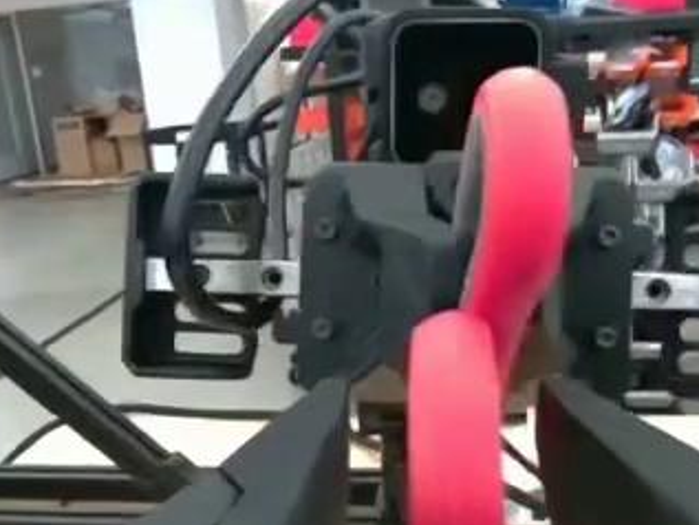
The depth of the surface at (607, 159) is 6 feet.
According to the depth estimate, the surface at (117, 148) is 18 feet from the camera.
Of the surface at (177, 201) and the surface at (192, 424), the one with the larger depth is the surface at (192, 424).
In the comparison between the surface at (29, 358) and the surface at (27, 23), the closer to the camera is the surface at (29, 358).
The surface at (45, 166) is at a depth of 18 feet.
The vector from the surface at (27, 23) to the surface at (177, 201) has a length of 19 feet.
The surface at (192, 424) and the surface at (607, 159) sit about 5 feet from each other.
